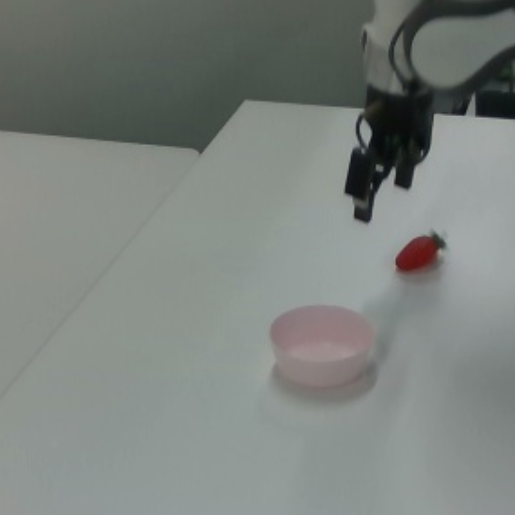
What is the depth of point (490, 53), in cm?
102.7
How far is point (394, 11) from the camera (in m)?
1.14
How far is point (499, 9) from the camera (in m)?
1.00
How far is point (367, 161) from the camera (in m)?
1.24
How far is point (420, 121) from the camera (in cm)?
123.5
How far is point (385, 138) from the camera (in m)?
1.25
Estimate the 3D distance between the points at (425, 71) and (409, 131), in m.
0.17
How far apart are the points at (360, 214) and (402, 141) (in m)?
0.10
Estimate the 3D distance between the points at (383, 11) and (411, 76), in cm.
7.5
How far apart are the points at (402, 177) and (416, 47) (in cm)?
31.6
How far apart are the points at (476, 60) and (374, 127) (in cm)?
22.1
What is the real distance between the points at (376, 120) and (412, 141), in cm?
6.9
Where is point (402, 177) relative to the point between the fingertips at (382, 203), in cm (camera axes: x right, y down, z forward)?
2.7, -3.4, 1.5
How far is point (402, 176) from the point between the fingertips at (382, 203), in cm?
4.7
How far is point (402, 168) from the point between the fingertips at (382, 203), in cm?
5.1
